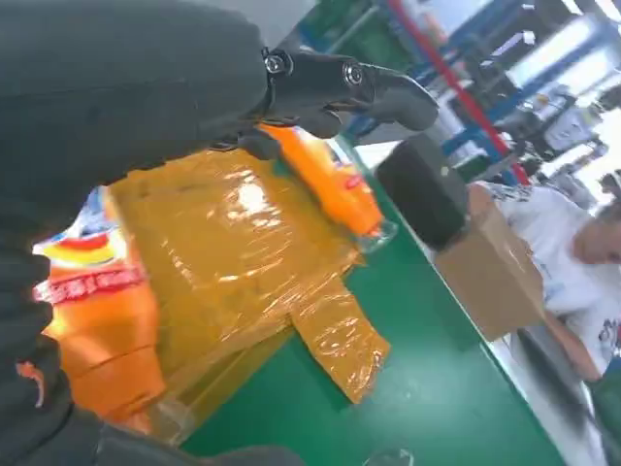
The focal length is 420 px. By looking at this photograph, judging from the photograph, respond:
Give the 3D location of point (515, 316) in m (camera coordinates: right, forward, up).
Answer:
(0.417, 0.808, -0.171)

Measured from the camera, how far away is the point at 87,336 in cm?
22.9

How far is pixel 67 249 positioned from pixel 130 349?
0.067 metres

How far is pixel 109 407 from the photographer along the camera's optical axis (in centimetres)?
22.5

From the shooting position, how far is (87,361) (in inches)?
8.88

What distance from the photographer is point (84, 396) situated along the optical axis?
22.1cm

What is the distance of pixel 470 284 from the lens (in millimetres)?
837

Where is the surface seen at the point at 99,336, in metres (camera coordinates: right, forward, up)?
(-0.114, 0.233, -0.056)

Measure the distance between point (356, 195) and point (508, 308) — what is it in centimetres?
45.2

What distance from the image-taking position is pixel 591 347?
3.612 feet

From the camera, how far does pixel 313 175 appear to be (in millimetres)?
592

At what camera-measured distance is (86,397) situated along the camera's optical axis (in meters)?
0.221

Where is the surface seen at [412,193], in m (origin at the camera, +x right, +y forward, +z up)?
(0.217, 0.863, 0.083)

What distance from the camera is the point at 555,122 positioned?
10.095ft
